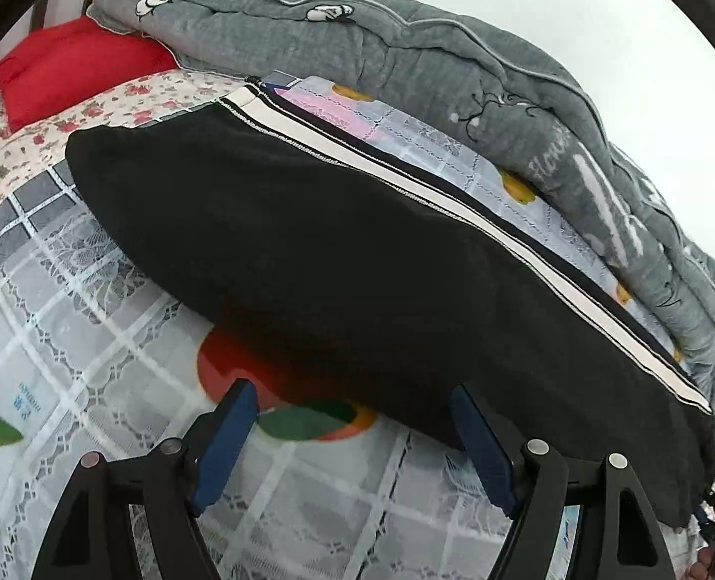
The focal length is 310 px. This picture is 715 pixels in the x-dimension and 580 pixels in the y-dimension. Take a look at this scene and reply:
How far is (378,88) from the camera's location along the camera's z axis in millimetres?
358

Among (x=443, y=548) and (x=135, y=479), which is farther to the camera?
(x=443, y=548)

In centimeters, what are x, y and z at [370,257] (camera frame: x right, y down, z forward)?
(0.6, -1.5, 14.1)

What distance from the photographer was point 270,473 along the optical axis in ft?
0.30

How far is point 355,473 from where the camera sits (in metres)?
0.10

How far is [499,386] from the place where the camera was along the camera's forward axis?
132mm

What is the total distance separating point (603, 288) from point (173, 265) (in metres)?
0.47

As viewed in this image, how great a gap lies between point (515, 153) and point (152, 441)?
43.2 cm

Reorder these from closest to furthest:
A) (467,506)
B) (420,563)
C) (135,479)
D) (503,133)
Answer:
1. (135,479)
2. (420,563)
3. (467,506)
4. (503,133)

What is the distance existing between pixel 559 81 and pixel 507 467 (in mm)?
473

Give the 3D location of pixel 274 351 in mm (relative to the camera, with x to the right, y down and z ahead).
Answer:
(-32, 24, 116)

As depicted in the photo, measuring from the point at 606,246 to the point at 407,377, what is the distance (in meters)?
0.40

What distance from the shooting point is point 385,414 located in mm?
118

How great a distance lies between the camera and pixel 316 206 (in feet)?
0.49

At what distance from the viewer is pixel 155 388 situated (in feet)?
0.30

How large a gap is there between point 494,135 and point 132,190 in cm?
38.5

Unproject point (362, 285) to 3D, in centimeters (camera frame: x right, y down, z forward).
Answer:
(0.2, -0.2, 13.3)

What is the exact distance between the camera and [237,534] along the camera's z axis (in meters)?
0.07

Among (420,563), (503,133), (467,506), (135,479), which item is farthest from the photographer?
(503,133)

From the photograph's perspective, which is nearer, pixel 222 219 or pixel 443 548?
pixel 443 548

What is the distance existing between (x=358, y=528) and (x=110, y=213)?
0.18 m

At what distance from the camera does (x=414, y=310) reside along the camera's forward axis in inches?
5.26

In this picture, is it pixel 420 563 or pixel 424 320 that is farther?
pixel 424 320
